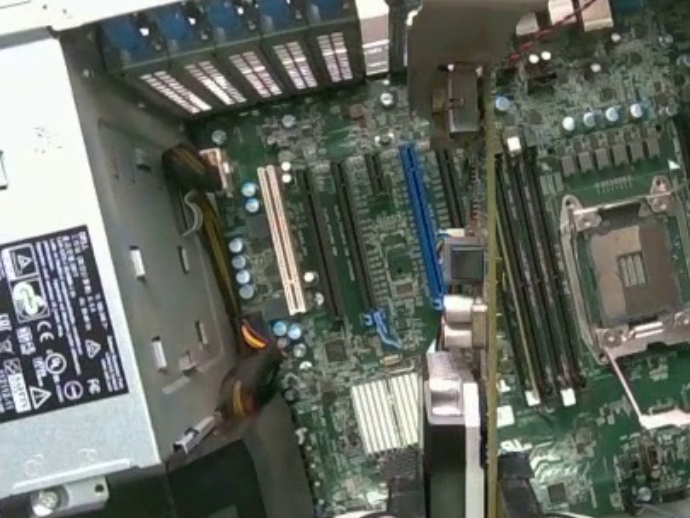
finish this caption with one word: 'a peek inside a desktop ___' computer
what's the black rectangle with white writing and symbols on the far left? it's a label stuck on a silver metal panel.
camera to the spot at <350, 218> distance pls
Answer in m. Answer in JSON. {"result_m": 0.395}
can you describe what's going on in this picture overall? it's a view down into an open computer case with a green circuit board full of slots and small components. a metal panel with a label is on the left, and a square socket in a metal frame is on the right. a thin board is seen edge-on in the middle, close to the camera.
